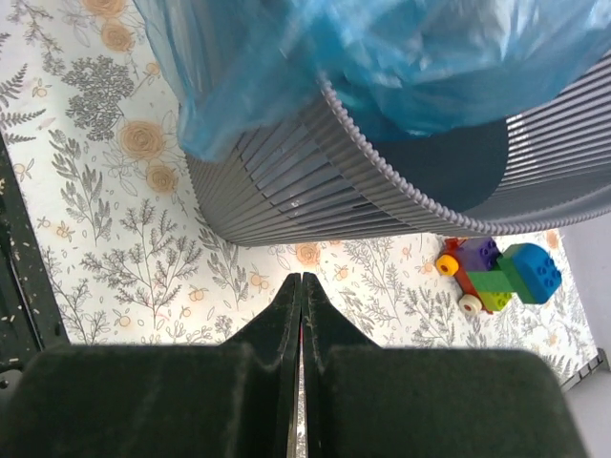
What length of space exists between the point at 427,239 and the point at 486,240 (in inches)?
2.97

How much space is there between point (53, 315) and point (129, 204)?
115 millimetres

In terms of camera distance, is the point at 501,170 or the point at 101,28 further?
the point at 101,28

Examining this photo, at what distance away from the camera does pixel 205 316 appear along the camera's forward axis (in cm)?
37.1

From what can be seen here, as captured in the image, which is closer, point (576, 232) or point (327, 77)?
point (327, 77)

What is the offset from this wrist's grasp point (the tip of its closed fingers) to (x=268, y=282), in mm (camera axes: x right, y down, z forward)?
(-38, 34, 253)

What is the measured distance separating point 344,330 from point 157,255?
1.014ft

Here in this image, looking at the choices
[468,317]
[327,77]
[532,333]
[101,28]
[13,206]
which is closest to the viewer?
[327,77]

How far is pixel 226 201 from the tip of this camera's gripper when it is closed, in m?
0.138

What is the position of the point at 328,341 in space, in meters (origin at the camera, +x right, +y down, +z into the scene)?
(0.005, 0.024, 0.083)

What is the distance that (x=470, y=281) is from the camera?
488mm

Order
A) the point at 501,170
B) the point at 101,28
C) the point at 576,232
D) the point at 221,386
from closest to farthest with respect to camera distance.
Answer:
the point at 221,386
the point at 501,170
the point at 101,28
the point at 576,232

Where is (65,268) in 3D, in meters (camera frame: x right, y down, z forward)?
(-0.211, 0.031, 0.326)

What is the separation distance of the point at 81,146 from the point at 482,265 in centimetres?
45.1

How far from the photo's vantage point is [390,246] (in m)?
0.475

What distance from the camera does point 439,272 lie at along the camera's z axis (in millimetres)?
504

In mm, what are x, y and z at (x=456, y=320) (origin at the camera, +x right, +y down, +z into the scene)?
(205, 118, 507)

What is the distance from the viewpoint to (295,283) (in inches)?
5.19

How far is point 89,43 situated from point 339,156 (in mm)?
365

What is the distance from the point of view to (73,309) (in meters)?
0.324

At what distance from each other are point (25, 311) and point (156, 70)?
10.10 inches

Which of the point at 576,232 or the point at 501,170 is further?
the point at 576,232

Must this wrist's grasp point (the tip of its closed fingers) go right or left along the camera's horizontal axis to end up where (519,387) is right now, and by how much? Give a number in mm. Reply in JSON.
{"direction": "right", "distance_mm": 20}

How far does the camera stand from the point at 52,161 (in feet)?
1.090

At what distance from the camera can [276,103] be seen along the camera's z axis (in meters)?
0.106

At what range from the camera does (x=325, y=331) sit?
88 mm

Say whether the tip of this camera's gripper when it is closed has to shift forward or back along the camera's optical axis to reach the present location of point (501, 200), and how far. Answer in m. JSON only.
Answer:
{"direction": "forward", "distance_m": 0.085}
